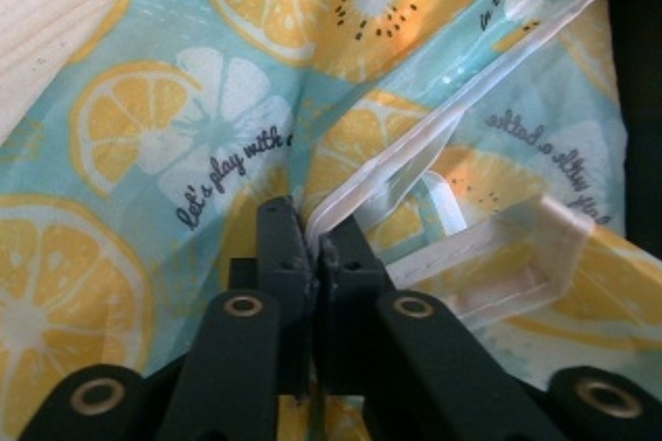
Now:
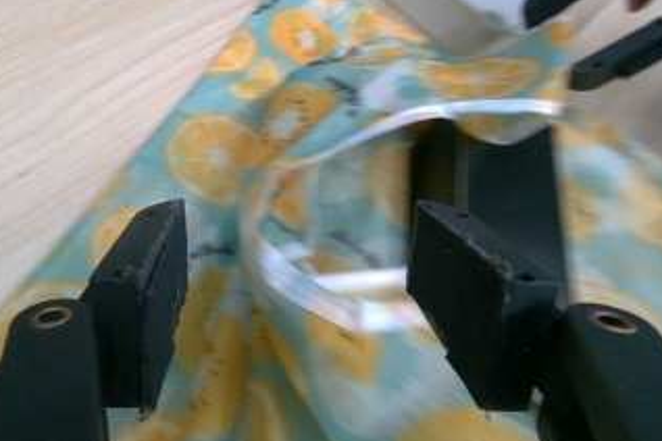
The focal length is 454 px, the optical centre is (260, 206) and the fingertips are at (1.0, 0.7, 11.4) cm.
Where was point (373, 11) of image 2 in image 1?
out of view
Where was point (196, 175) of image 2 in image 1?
[253, 5]
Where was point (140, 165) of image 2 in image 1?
out of view
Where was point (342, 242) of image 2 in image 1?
[505, 132]
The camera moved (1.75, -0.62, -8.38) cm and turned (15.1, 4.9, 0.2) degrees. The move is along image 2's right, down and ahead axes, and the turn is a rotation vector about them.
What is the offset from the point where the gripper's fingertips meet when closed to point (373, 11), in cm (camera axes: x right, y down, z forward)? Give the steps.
Match in image 1: out of view, so can't triangulate
Depth ≈ 30.1 cm
Right of the camera ≈ 7.6 cm
Down from the camera ≈ -13.1 cm
From the fingertips = (right, down, depth) - fingertips = (7.6, -13.1, 30.1) - (1.0, 0.7, 11.4) = (6.6, -13.8, 18.7) cm
Between the fingers? no
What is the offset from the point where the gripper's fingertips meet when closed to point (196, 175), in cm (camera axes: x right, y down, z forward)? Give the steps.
Match in image 1: (253, 5)
Lens distortion: small
With the camera's turn undone = (253, 5) rotated by (-15.1, -4.9, -0.2) degrees = (215, 135)
Parallax in y = 135 - 175 = -40 px
Pixels from centre = 135 - 206 = -71 px
Depth = (focal length · move down - pixels from centre · move ahead) / parallax = (454 · (-0.62) - (-71) · (-8.38)) / (-40) = (-281.48 - 594.98) / (-40) = -876.46 / (-40) = 21.9 cm
Right of the camera = (x - centre x) · depth / focal length = (196 - 260) · 21.9 / 454 = -3.1 cm
Down from the camera = (y - centre y) · depth / focal length = (175 - 206) · 21.9 / 454 = -1.5 cm
From the fingertips = (right, down, depth) - fingertips = (-3.1, -1.5, 21.9) - (1.0, 0.7, 11.4) = (-4.1, -2.2, 10.5) cm
Between the fingers? no
